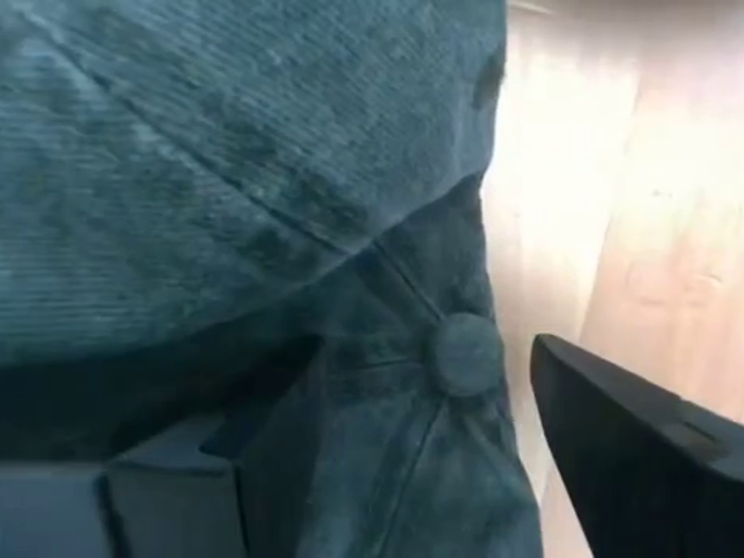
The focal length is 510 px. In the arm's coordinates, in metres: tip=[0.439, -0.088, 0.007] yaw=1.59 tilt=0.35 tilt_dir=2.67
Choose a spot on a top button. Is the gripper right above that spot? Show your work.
Top button: pixel (468, 349)
Going straight down, the gripper lands at: (421, 362)
Gap right in the image ≈ 0.010 m
Gap up in the image ≈ 0.003 m
Image right, in the arm's axes = (cos(yaw), sin(yaw)) = (cos(1.59), sin(1.59)) = (-0.019, 1.000)
Image up, in the arm's axes = (-sin(yaw), cos(yaw)) = (-1.000, -0.019)
Move = gap right × image right + gap up × image up = 0.010 × (-0.019, 1.000) + 0.003 × (-1.000, -0.019) = (-0.003, 0.010) m
Goal = tip + move = (0.439, -0.088) + (-0.003, 0.010) = (0.436, -0.078) m
Distance to move = √((-0.003)² + 0.010²) = 0.010 m
Lined up (within 0.02 m)? 0.010 < 0.02, so yes
